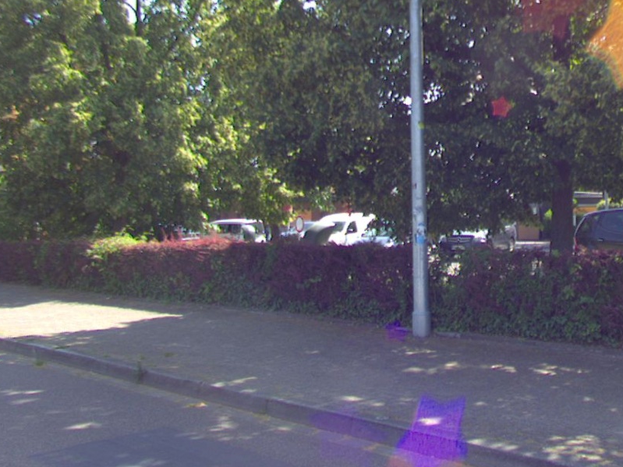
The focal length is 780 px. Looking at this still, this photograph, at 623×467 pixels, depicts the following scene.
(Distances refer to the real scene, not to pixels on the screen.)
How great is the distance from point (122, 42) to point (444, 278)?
11540mm

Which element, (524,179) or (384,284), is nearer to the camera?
(524,179)

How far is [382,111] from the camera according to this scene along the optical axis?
9.76 metres

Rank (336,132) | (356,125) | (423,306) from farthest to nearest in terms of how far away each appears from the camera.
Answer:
(336,132) → (356,125) → (423,306)

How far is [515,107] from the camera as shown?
950cm

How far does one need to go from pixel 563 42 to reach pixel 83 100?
1068 centimetres

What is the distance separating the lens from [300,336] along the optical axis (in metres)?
9.71

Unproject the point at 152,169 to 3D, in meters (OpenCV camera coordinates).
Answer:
(-3.27, -1.33, 17.20)

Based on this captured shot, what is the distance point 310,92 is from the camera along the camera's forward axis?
10.7 m

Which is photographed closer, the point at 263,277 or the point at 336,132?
the point at 336,132

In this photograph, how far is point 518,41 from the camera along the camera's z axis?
8880mm

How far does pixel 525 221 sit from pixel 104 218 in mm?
11228

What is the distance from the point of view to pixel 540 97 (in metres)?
9.07

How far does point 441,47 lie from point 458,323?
12.1 ft

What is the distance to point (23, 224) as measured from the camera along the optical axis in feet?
74.2

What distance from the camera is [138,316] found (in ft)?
41.3

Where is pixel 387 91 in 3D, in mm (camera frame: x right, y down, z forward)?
(988, -1766, 9905)

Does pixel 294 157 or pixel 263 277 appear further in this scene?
pixel 263 277

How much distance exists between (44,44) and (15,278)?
5525 mm

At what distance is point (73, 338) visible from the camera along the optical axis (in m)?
10.7

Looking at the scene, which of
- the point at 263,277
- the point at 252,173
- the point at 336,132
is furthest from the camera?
the point at 252,173

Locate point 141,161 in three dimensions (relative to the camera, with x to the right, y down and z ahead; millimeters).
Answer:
(-3509, -1486, 17246)

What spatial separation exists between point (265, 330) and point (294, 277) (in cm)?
110
